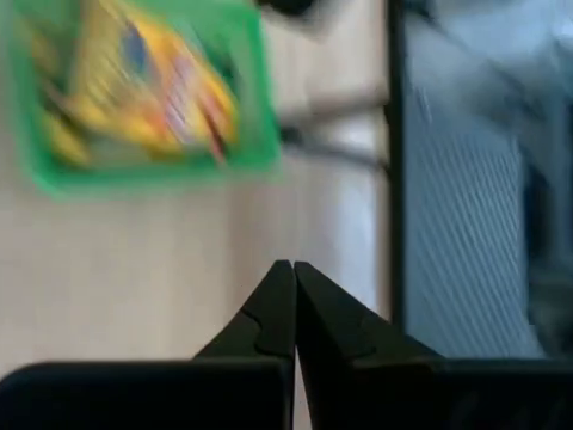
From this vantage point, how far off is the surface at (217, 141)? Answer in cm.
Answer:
26.8 cm
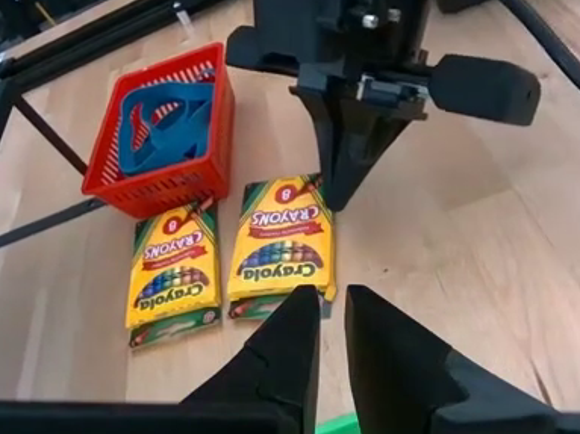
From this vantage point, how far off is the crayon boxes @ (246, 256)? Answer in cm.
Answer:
31.9 cm
